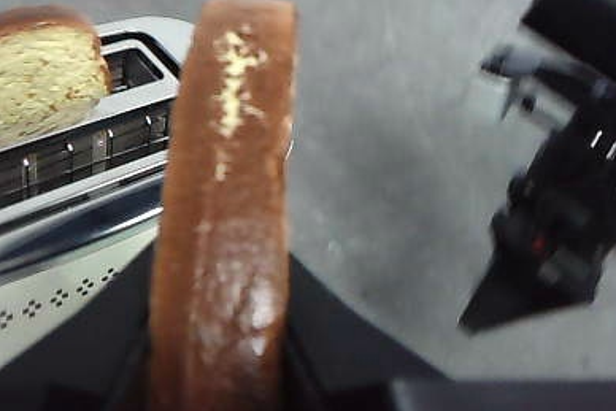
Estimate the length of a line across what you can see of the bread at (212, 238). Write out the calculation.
Actual span ≈ 1.6 cm
Edge pixels: (158, 236), (287, 241)
Span in the image = √((287 − 158)² + (241 − 236)²) = 129 px
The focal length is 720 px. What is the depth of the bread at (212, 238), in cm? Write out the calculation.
Depth = focal length × actual span ÷ span in the image = 720 × 1.6 ÷ 129 = 8.9 cm
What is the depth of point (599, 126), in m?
0.39
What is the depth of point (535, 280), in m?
0.43
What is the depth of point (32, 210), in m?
0.34
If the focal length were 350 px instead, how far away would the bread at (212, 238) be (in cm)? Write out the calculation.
Depth = focal length × actual span ÷ span in the image = 350 × 1.6 ÷ 129 = 4.3 cm
